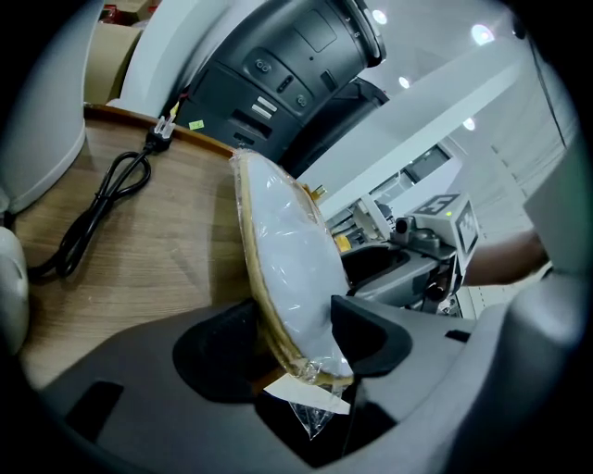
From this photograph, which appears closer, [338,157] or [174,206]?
[174,206]

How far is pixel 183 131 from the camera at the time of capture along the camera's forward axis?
5.21 inches

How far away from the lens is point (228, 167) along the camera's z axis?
0.614ft

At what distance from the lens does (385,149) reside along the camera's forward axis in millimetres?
476

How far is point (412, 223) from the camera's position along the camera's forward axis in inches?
5.76

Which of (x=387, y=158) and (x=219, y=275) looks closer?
(x=219, y=275)

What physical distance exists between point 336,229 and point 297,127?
3.574 ft

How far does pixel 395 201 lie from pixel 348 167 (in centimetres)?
528.6

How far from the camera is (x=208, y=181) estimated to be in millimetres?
154

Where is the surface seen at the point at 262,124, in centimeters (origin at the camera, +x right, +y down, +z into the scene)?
(-15.2, -50.1, 53.8)

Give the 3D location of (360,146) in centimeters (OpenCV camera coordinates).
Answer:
(30.0, -39.9, 54.9)

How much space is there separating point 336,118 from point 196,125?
82.3 cm

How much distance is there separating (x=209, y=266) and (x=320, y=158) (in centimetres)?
74.9

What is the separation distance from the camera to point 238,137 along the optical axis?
538 mm

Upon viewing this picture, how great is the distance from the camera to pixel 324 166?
2.197 ft

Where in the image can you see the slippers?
(283,259)

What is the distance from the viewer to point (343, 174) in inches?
23.66
